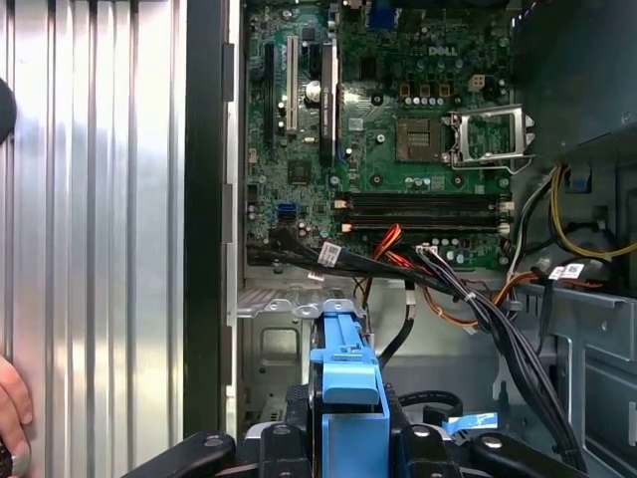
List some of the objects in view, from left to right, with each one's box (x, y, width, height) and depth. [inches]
green computer motherboard: [246, 4, 267, 265], 14.3 in
black cable bundle: [249, 229, 337, 243], 10.2 in
black cable bundle: [378, 281, 38, 89], 12.6 in
metal CPU socket bracket: [442, 105, 92, 69], 14.2 in
black cable bundle: [532, 268, 22, 89], 11.5 in
yellow wire: [550, 165, 87, 94], 13.7 in

